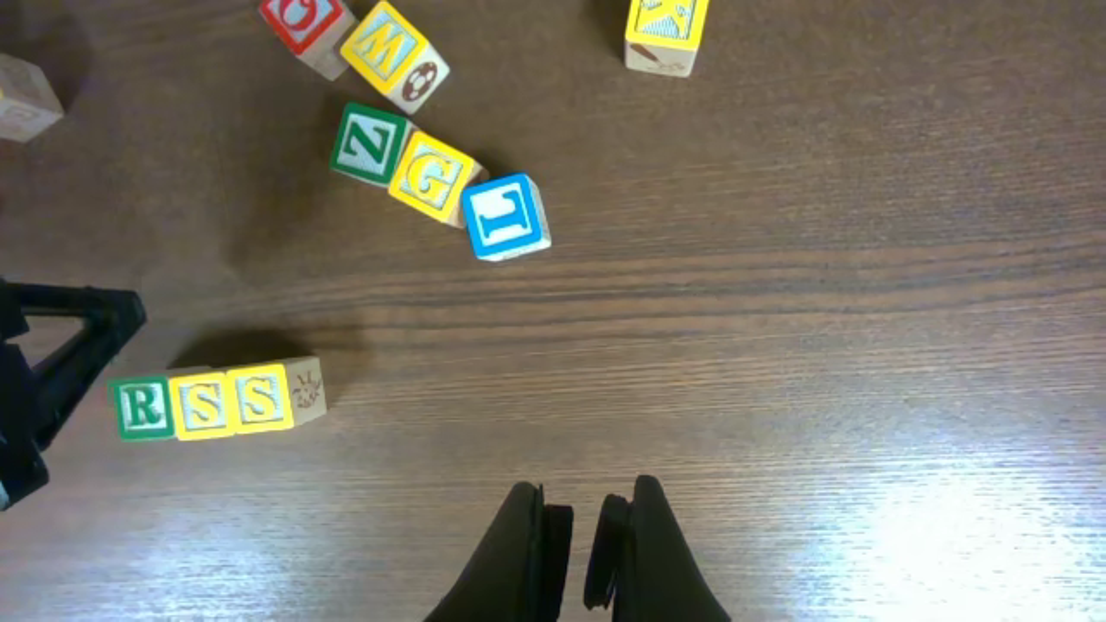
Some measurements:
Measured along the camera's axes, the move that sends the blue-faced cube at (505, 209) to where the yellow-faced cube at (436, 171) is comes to 30 millimetres to the left, 17 millimetres up and 3 millimetres forward.
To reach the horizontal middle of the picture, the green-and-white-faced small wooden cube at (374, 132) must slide right.
